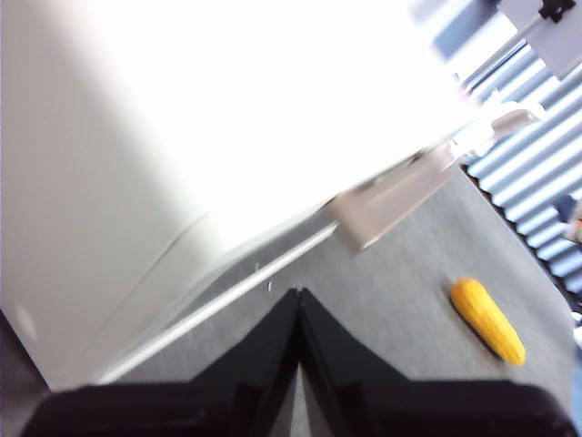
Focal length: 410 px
Report the depth value at the blurred white oven located at (183, 110).
126 mm

I'm about to grab the yellow corn cob located at (488, 319). How wide is it?
47 mm

Tell me the distance from the viewpoint to the yellow corn cob located at (488, 319).
550 mm

